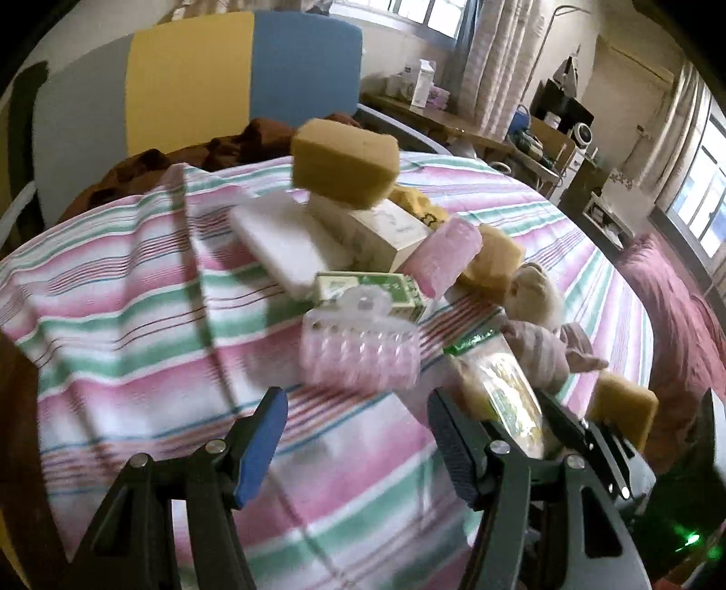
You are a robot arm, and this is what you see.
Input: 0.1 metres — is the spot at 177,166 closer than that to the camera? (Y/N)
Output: N.
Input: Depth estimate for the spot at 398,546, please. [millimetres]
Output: Close to 106 millimetres.
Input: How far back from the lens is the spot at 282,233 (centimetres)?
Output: 19.9 centimetres or so.
